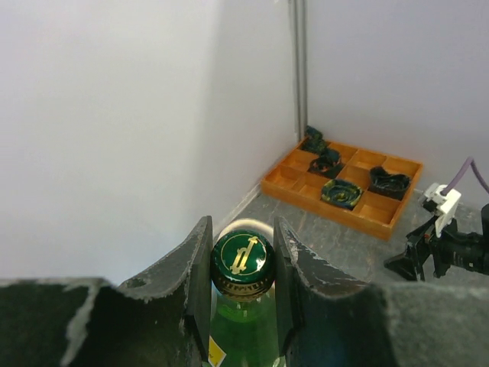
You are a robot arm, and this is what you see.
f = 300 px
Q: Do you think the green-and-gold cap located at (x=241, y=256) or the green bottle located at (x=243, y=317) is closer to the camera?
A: the green-and-gold cap
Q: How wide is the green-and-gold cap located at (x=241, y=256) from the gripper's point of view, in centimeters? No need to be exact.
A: about 2cm
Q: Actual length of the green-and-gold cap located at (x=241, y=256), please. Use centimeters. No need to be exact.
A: about 3cm
